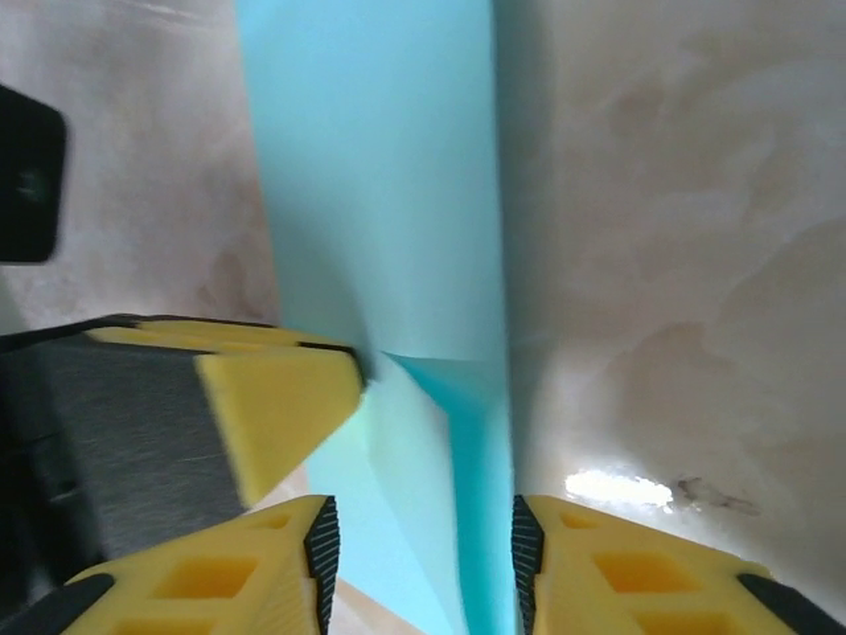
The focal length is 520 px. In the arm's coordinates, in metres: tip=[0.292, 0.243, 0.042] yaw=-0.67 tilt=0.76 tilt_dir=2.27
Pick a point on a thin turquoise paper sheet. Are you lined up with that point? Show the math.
Thin turquoise paper sheet: at (372, 91)
Spot straight below the gripper: (525, 447)
Gap right in the image: about -0.044 m
Gap up in the image: about 0.077 m
Image right, in the arm's axes = (cos(yaw), sin(yaw)) = (cos(-0.67), sin(-0.67)) = (0.784, -0.621)
Image up, in the arm's axes = (-sin(yaw), cos(yaw)) = (0.621, 0.784)
Move = gap right * image right + gap up * image up = -0.044 * (0.784, -0.621) + 0.077 * (0.621, 0.784) = (0.013, 0.088) m
Target = tip + move = (0.292, 0.243) + (0.013, 0.088) = (0.305, 0.331) m
Length of the move = sqrt(0.013^2 + 0.088^2) = 0.089 m
Lined up (within 0.02 m)? 0.089 >= 0.02, so no
